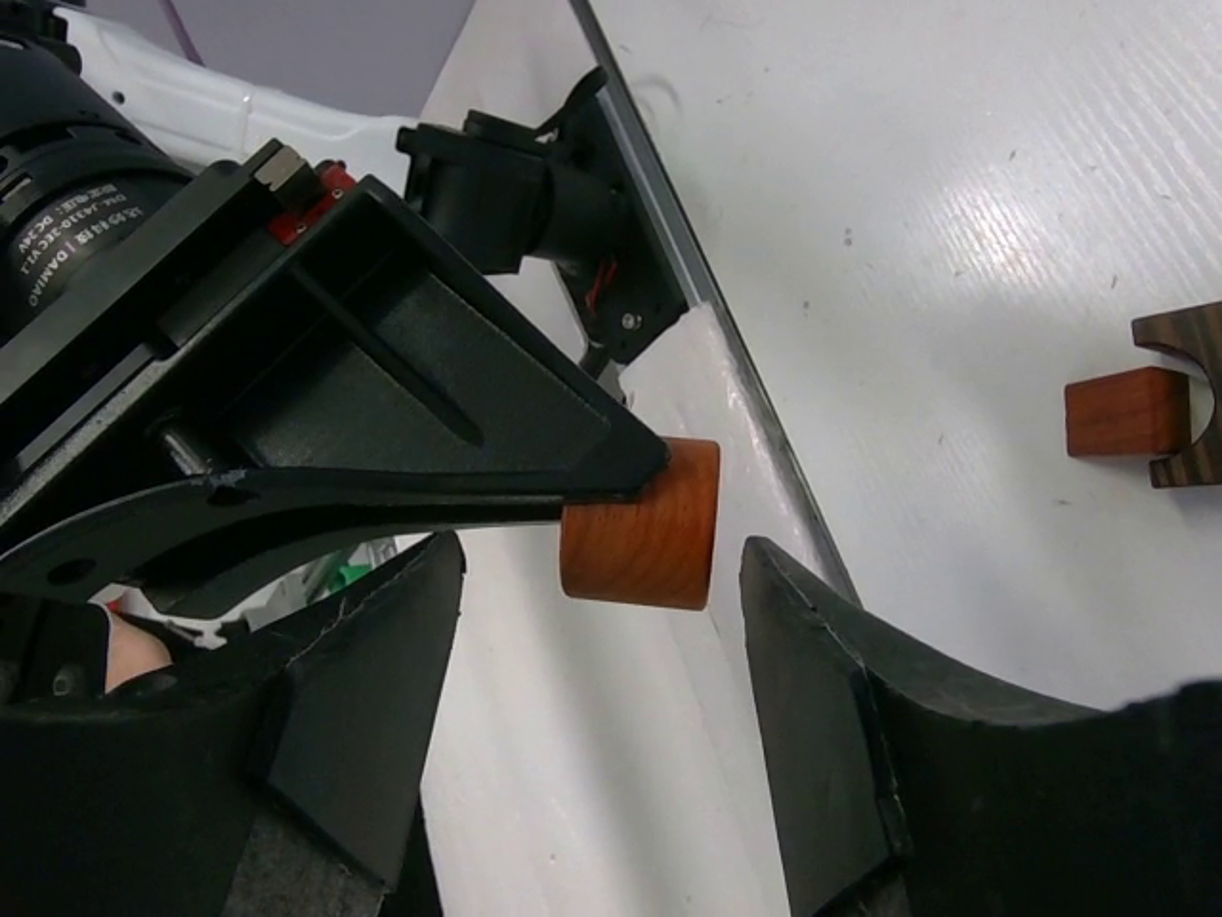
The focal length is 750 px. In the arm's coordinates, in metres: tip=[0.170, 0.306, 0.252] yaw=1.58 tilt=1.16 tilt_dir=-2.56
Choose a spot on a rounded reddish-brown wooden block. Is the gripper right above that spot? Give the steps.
Rounded reddish-brown wooden block: at (642, 553)
Going straight down, the gripper lands at: (599, 548)
Offset right in the picture ≈ 0.009 m
Offset up in the picture ≈ 0.000 m
Picture right, in the arm's axes = (cos(yaw), sin(yaw)) = (cos(1.58), sin(1.58)) = (-0.009, 1.000)
Picture up, in the arm's axes = (-sin(yaw), cos(yaw)) = (-1.000, -0.009)
Move = offset right * picture right + offset up * picture up = 0.009 * (-0.009, 1.000) + 0.000 * (-1.000, -0.009) = (0.000, 0.009) m
Goal = tip + move = (0.170, 0.306) + (0.000, 0.009) = (0.170, 0.315) m
Length of the move = sqrt(0.000^2 + 0.009^2) = 0.009 m
Lined up (within 0.02 m)? 0.009 < 0.02, so yes
